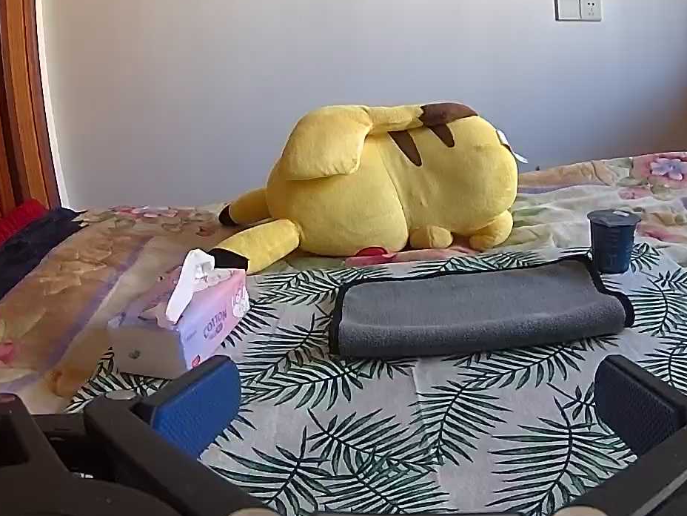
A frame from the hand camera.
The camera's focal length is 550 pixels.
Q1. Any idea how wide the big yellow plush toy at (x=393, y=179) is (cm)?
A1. 21.0 cm

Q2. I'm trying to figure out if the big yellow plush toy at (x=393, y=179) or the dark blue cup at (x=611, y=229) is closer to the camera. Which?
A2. the dark blue cup

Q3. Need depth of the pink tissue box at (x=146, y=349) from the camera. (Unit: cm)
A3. 45.6 cm

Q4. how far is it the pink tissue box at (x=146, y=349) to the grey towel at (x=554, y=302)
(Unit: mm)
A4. 400 mm

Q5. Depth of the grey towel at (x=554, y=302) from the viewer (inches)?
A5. 21.6 in

